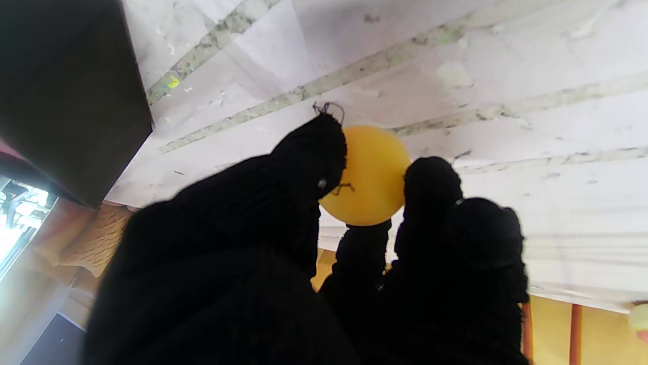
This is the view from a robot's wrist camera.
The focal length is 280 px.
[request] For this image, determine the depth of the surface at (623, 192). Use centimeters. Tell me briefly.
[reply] Roughly 14.7 cm.
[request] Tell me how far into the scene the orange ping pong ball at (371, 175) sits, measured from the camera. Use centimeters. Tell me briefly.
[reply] 11.3 cm, roughly.
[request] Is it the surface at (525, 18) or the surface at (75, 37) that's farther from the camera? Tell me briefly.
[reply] Probably the surface at (75, 37).
